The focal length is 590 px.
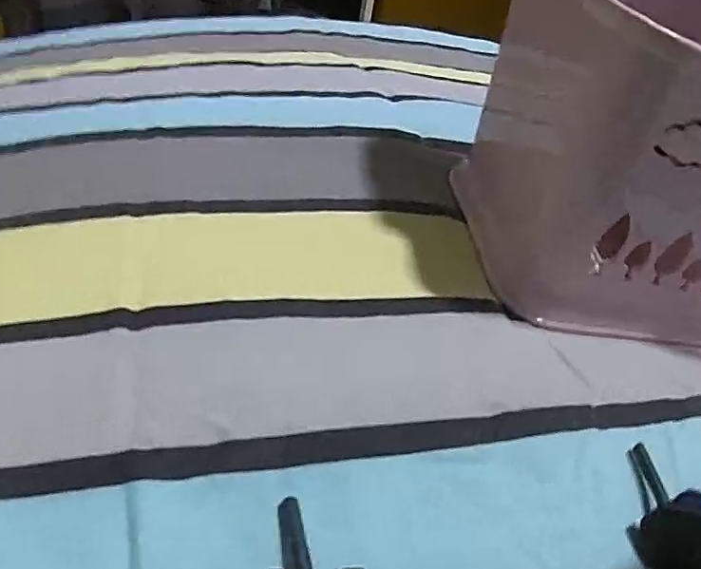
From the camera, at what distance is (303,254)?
0.192 metres

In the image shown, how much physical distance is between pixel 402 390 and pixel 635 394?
81 millimetres

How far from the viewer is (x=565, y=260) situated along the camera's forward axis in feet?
0.605

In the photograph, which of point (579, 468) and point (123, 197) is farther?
point (123, 197)

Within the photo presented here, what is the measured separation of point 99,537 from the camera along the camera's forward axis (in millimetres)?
111

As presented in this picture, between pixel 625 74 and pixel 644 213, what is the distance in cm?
4.9

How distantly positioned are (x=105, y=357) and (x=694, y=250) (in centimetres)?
19.1

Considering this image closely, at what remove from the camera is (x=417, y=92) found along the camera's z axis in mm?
319

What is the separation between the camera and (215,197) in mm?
209

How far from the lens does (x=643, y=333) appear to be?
0.199m

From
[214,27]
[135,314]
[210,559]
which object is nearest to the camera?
[210,559]

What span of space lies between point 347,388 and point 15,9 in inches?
53.88

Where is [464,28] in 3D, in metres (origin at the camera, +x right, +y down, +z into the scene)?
(0.351, -0.812, 1.679)

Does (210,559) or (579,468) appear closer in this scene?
(210,559)

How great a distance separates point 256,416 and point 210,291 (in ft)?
0.155

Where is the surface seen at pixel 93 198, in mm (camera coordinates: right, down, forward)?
(-92, -36, 200)

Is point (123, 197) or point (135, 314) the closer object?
point (135, 314)

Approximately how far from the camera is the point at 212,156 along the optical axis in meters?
0.231

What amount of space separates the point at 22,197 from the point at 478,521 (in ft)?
0.632

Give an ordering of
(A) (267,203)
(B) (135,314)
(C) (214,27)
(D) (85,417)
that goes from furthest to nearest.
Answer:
(C) (214,27)
(A) (267,203)
(B) (135,314)
(D) (85,417)

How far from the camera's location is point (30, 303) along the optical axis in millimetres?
158

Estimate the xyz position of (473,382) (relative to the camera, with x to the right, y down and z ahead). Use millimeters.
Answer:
(35, 27, 163)

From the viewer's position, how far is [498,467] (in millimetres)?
142
